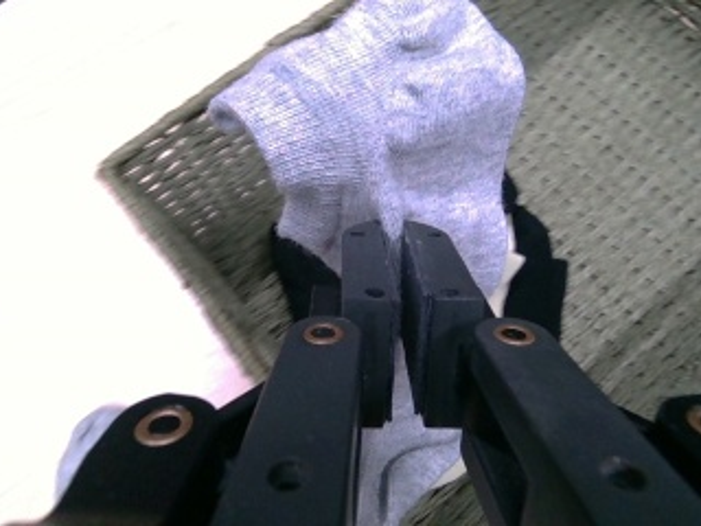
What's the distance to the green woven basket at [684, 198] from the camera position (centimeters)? 30.5 centimeters
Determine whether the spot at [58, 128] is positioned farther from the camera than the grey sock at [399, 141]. yep
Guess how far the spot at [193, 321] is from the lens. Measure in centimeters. 30.5 centimeters
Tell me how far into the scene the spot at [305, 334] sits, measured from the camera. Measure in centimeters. 7.6 centimeters
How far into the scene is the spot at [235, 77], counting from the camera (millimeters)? 218 millimeters
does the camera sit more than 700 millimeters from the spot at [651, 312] nope
